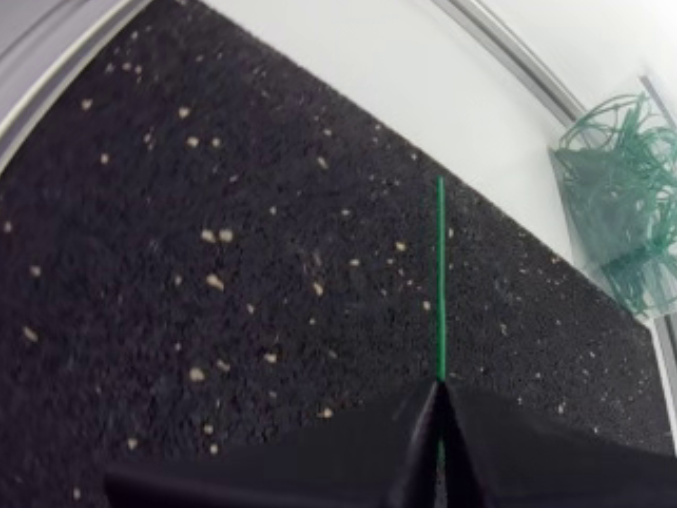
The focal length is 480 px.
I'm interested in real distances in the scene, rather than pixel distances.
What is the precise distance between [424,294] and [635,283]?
0.311 metres

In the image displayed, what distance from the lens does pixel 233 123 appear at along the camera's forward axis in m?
0.231

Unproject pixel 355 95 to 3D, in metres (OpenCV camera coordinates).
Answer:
(0.009, -0.112, 0.329)

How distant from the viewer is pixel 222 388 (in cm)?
16.8

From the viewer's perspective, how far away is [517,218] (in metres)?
0.404

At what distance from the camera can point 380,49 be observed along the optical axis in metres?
0.390

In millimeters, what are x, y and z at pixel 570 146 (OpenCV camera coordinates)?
(278, -135, 526)

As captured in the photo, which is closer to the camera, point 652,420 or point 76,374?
point 76,374

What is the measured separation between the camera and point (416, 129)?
36.2 cm

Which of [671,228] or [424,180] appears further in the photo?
[671,228]

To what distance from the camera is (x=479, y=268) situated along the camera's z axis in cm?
30.7

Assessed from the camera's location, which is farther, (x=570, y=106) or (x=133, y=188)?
(x=570, y=106)

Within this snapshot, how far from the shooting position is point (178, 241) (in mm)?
185

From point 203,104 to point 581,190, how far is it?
0.422 metres

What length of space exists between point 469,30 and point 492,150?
9.77 inches

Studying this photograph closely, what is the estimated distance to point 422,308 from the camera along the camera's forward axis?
0.254 m

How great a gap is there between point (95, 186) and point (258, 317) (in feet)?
0.277
